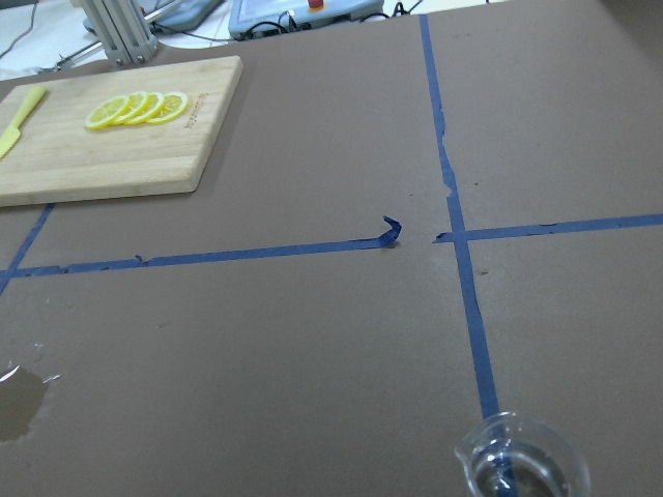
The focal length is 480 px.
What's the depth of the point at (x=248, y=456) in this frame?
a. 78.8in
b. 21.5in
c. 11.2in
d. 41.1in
c
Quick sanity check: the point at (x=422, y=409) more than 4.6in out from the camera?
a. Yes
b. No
a
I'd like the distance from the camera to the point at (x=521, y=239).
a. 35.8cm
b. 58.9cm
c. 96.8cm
a
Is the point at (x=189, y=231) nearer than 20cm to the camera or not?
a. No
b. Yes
a
